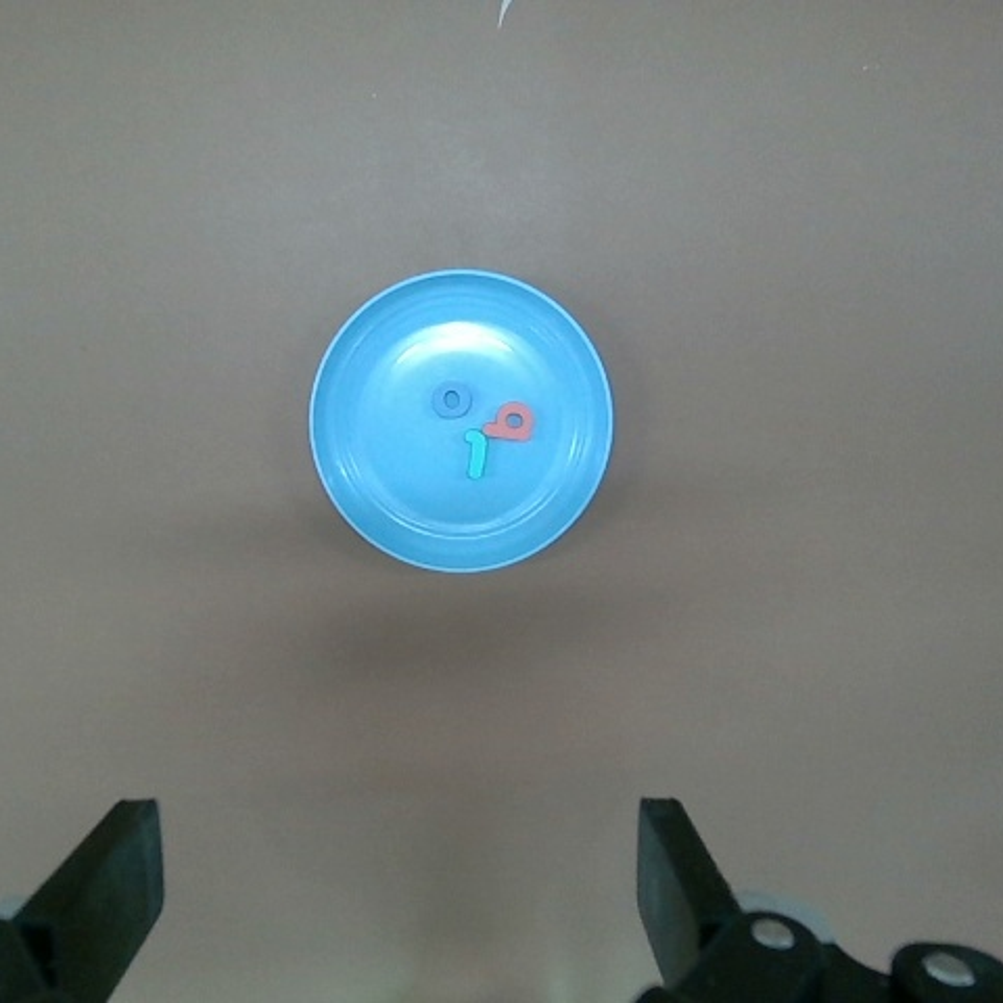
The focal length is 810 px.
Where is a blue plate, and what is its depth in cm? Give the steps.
Location: (462, 412)
Edges: (310, 421), (611, 421)
Span in pixels = 611 - 310 = 301 px
Physical span ≈ 19.7 cm
Distance from the camera = focal length * physical span / span in pixels = 810 * 19.7 / 301 = 53.0 cm
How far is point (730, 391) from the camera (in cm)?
54.8
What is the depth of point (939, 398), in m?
0.550
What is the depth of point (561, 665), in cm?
58.8
